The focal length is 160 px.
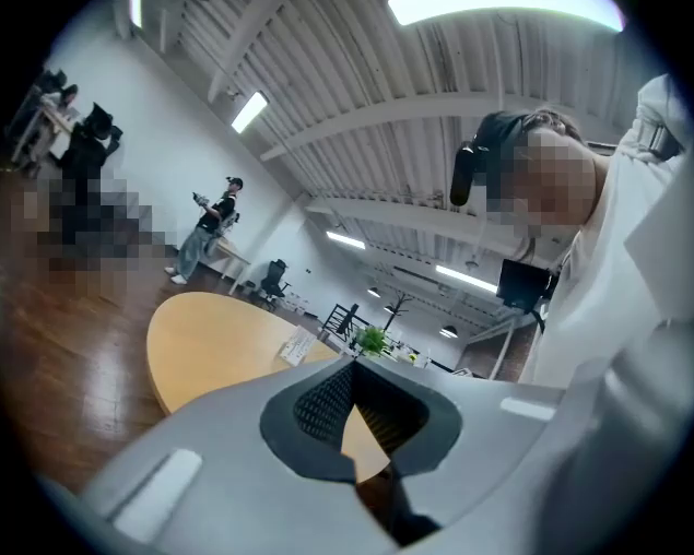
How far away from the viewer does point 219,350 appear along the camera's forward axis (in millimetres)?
396

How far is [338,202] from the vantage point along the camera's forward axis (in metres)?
3.541

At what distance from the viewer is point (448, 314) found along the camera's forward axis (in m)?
4.812

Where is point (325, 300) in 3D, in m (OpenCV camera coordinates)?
(-0.806, 0.869, 6.009)

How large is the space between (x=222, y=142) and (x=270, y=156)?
3.643ft

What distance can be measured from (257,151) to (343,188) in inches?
87.07

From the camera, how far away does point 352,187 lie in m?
3.045

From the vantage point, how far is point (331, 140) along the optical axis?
7.114 feet

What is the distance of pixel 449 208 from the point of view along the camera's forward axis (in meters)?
2.178

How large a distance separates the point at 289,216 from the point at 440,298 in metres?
4.901

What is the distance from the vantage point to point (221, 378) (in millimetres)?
305

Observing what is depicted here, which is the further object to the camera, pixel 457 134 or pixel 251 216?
pixel 251 216

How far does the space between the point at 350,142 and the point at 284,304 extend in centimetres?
447.7

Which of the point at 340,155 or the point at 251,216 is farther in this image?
the point at 251,216

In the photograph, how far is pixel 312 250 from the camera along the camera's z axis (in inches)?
201.12

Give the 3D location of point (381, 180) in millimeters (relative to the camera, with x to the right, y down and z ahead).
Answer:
(579, -1621, 2481)

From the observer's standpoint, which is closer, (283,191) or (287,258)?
(283,191)

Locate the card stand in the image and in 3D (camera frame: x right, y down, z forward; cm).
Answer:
(297, 347), at (-19.4, 27.9, 61.1)
